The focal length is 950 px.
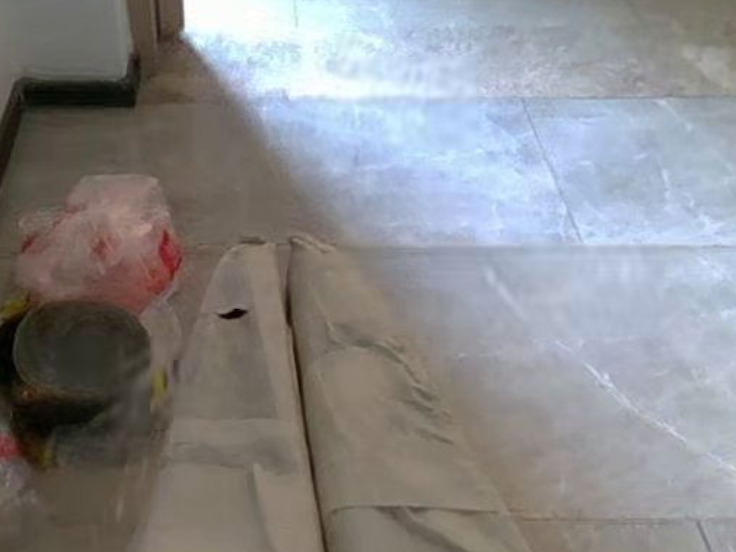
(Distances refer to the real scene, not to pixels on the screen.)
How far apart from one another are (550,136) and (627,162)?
0.11 m

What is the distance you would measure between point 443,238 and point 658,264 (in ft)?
0.84

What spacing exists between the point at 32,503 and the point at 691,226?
2.930 feet

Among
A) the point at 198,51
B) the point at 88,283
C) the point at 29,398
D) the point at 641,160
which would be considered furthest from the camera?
the point at 198,51

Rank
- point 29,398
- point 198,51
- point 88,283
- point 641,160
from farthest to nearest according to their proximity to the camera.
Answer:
point 198,51
point 641,160
point 88,283
point 29,398

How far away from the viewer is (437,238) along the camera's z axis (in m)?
1.25

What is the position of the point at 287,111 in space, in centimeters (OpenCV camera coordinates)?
(-12.8, -25.0, 146.8)

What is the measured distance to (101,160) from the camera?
1328 mm

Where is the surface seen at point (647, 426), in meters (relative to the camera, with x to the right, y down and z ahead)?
(0.279, 0.156, 1.035)

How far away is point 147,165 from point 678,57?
892 mm

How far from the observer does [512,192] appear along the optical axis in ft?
4.39

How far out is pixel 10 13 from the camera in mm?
1337

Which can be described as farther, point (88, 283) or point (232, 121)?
point (232, 121)

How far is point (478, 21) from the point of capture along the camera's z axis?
5.713ft

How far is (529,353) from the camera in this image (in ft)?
3.61

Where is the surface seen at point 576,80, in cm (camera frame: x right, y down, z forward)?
(31.5, -30.4, 158.8)

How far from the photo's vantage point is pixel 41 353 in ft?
3.03

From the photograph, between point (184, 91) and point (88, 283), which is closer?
point (88, 283)

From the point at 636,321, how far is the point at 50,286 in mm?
667

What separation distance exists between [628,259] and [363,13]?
0.75 metres

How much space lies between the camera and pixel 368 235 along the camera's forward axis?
1245 mm

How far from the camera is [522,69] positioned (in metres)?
1.61

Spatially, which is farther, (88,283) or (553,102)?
(553,102)
